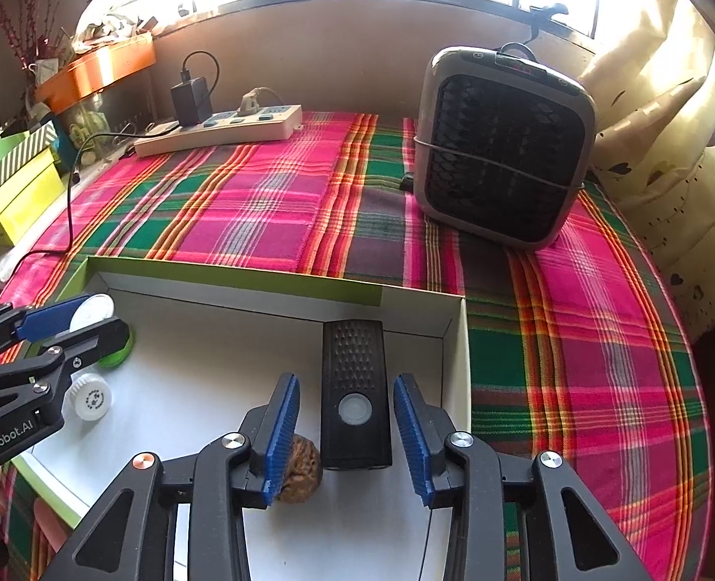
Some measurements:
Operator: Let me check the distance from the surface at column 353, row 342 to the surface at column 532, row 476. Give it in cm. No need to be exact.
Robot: about 9 cm
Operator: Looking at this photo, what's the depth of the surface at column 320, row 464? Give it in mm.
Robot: about 104 mm
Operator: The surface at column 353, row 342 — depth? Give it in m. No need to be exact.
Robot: about 0.13 m
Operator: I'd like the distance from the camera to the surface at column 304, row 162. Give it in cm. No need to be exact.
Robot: about 29 cm
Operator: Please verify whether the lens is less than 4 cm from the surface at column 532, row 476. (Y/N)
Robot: N
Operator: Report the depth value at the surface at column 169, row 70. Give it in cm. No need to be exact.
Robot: about 40 cm
